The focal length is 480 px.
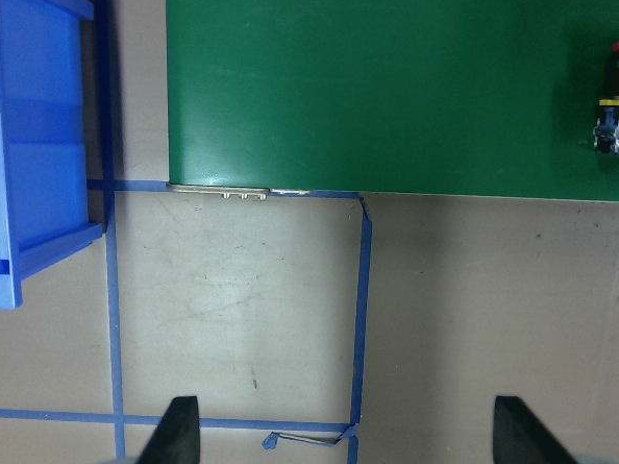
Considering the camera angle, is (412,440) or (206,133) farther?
(412,440)

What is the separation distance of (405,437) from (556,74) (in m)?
0.365

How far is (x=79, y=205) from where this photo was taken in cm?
43.2

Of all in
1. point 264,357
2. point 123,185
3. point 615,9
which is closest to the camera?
point 615,9

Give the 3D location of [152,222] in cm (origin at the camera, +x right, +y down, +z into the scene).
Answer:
(-14.7, -0.9, 45.5)

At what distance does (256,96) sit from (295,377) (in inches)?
10.85

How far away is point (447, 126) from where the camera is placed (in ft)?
1.205

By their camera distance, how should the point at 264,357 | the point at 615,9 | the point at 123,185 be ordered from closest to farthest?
the point at 615,9 → the point at 123,185 → the point at 264,357

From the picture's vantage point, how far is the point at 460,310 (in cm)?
46.7

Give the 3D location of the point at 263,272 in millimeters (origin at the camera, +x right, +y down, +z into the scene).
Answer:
(-44, 39, 463)

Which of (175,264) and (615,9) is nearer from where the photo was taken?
(615,9)

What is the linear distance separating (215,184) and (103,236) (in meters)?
0.152

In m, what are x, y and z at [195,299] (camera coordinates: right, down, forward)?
(-0.110, 0.066, 0.469)

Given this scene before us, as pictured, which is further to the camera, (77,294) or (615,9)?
(77,294)

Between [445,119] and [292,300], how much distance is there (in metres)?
0.218

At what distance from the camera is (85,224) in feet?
1.447

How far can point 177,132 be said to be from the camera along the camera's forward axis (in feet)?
1.216

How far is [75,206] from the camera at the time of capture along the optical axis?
42.5cm

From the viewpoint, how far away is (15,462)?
507 millimetres

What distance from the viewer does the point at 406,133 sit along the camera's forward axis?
369mm

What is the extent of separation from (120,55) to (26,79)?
0.103 metres

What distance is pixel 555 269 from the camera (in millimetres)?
457

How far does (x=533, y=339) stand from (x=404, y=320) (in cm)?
12.7
